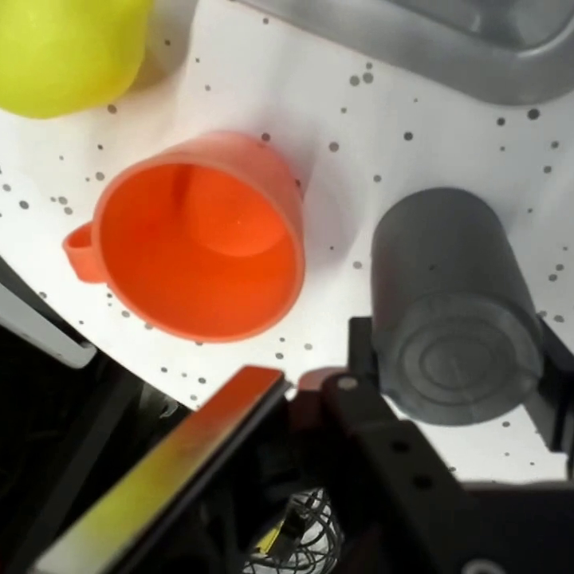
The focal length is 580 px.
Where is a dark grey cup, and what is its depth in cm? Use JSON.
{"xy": [449, 246], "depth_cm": 15.5}
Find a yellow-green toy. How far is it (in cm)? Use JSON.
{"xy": [49, 52], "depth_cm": 13.9}
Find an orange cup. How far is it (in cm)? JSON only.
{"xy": [200, 246], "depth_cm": 19.5}
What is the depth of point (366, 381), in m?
0.125
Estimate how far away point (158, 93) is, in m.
0.175
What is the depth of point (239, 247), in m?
0.197
